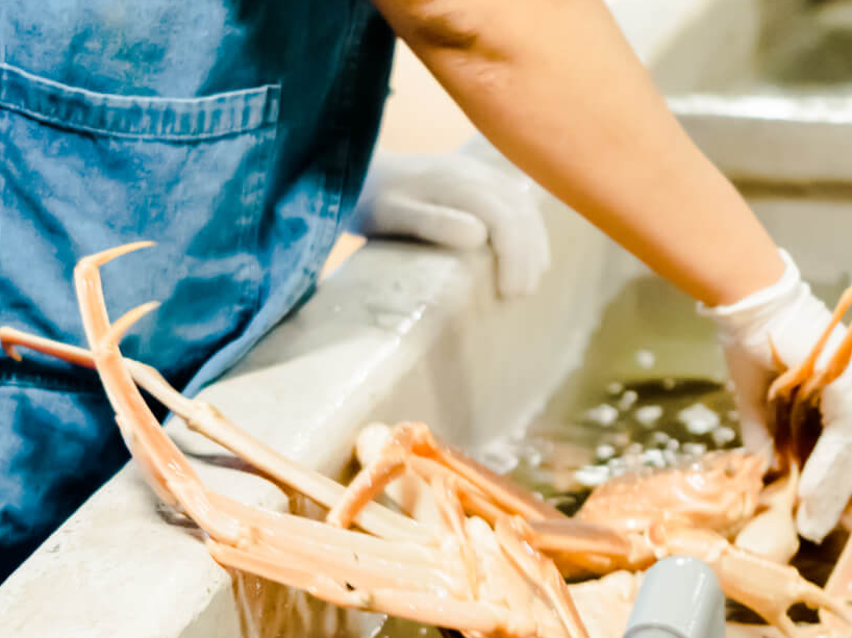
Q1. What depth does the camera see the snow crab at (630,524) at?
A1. 1506 millimeters.

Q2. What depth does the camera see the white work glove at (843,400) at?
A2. 1581 millimeters.

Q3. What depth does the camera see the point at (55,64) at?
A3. 1372 millimeters.

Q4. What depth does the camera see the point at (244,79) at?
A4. 1453 millimeters.

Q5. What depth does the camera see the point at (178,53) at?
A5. 1406 millimeters.

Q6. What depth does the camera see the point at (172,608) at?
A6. 1239 millimeters.

